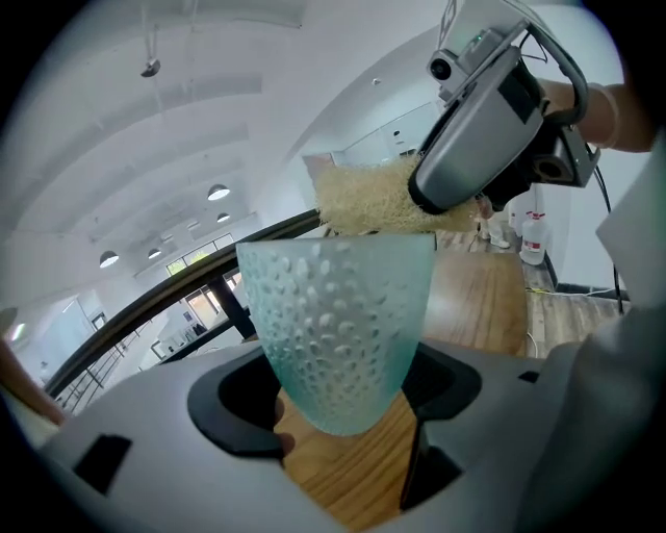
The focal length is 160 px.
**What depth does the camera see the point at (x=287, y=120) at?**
~185.6 cm

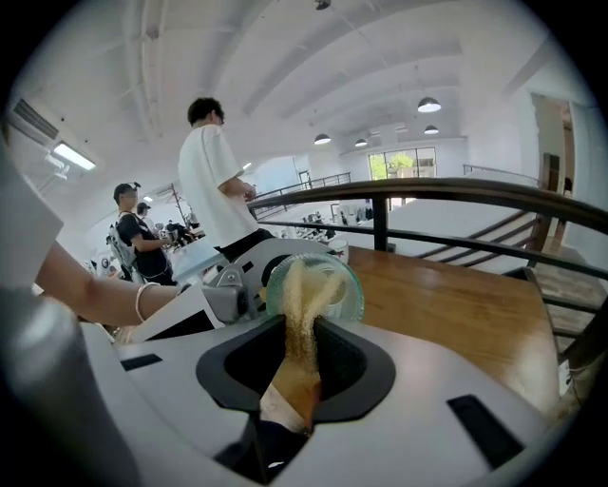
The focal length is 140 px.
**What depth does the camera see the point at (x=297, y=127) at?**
~374.0 cm

